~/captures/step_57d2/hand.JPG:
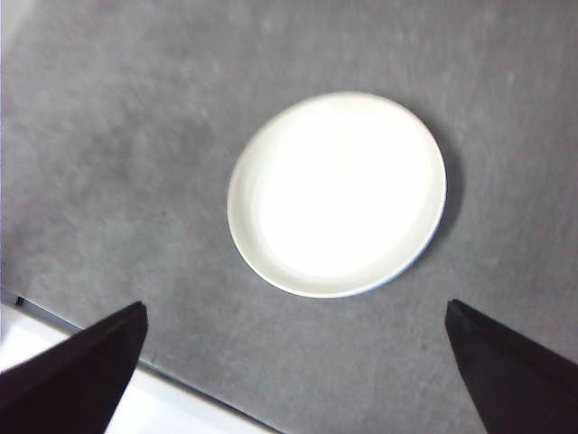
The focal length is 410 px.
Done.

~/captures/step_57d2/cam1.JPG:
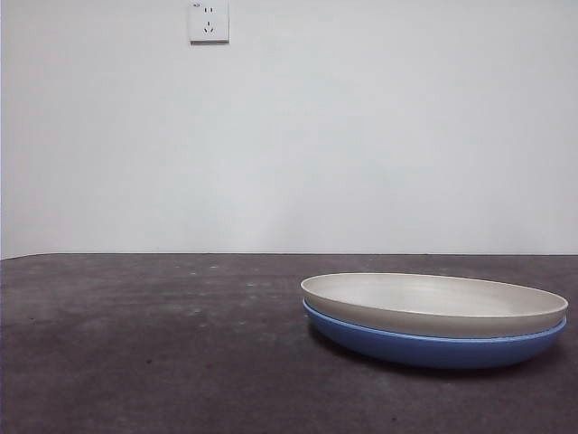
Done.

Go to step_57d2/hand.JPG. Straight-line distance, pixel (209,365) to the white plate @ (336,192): 21 cm.
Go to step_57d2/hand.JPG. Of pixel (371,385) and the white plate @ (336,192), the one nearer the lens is pixel (371,385).
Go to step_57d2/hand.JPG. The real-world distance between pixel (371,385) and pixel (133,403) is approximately 24 cm.
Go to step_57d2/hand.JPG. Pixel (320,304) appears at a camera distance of 38 cm.
